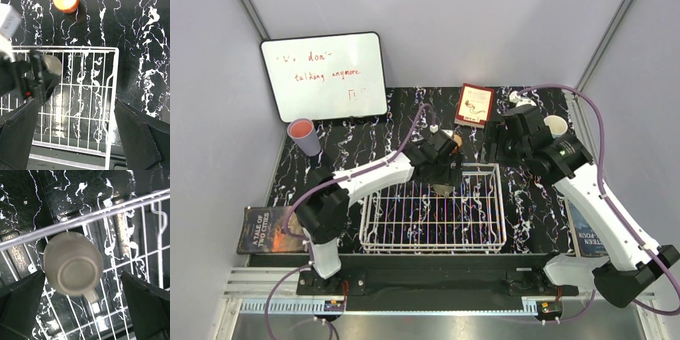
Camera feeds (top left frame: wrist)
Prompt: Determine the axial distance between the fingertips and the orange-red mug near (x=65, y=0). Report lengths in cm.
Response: about 29.6 centimeters

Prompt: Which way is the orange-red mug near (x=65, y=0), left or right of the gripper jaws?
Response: left

